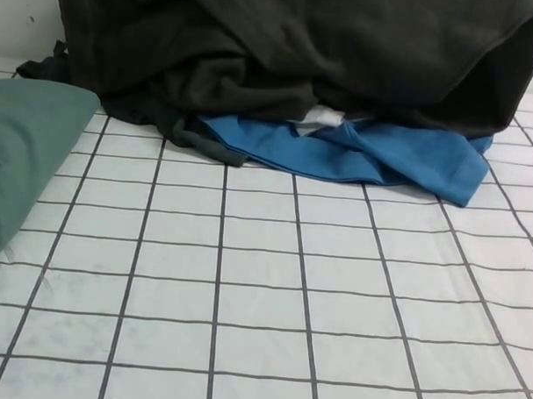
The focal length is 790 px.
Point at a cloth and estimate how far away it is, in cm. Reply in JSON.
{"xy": [371, 153], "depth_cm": 55.6}
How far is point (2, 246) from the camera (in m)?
0.435
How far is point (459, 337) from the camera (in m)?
0.406
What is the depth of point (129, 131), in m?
0.617
